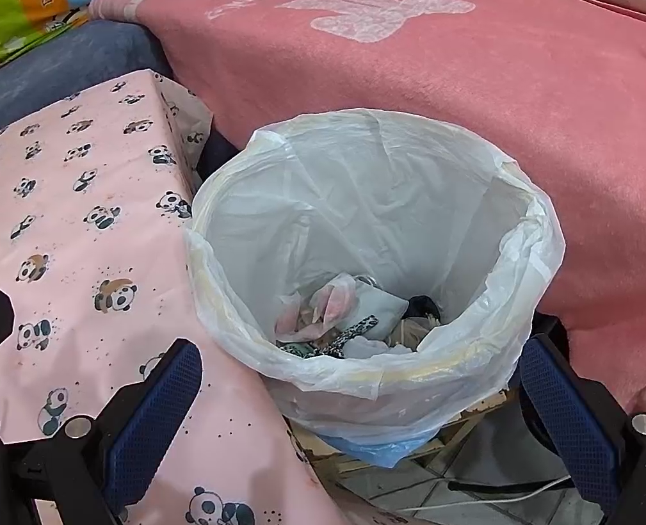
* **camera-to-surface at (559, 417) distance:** 7.8 centimetres
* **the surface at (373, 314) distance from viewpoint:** 42.8 centimetres
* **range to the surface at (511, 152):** 30.3 centimetres
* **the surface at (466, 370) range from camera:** 18.6 centimetres
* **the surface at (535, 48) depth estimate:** 38.7 centimetres
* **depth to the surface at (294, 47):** 42.0 centimetres
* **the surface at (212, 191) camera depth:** 28.1 centimetres
